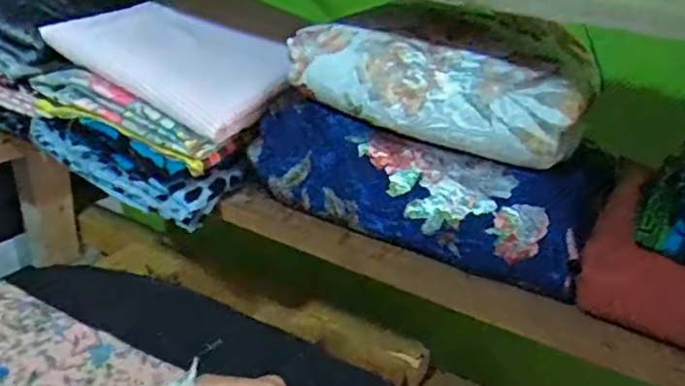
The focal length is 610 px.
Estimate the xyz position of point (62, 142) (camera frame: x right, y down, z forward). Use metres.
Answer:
(-0.261, -0.048, 0.570)

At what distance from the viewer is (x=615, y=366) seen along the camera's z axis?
0.42 meters

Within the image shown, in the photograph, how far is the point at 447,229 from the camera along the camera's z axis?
18.34 inches

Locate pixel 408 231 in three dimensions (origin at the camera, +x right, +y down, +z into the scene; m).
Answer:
(0.053, 0.030, 0.484)

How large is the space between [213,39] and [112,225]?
1.317 feet

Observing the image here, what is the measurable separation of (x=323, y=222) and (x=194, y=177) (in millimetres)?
123

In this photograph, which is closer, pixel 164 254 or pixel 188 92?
pixel 188 92

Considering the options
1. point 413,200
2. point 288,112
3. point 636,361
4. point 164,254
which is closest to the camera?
point 636,361

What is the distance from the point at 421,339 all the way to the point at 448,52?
37.5 centimetres

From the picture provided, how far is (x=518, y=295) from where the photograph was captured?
45.4 centimetres

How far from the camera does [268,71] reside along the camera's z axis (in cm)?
55.7

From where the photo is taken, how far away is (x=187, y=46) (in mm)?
579

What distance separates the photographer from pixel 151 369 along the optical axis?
0.62 metres

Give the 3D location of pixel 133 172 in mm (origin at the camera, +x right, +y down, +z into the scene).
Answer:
(-185, -18, 540)

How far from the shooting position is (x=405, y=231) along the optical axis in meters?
0.49

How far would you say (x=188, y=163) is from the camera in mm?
523

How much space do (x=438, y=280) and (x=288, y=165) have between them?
160 millimetres

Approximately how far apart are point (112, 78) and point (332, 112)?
20.5 cm

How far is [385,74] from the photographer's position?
18.56 inches

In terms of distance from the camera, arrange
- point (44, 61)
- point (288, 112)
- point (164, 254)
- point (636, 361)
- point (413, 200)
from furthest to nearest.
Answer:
point (164, 254) > point (44, 61) > point (288, 112) > point (413, 200) > point (636, 361)

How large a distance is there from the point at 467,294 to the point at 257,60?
0.28 m

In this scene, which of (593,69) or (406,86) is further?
(593,69)

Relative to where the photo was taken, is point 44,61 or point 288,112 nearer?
point 288,112
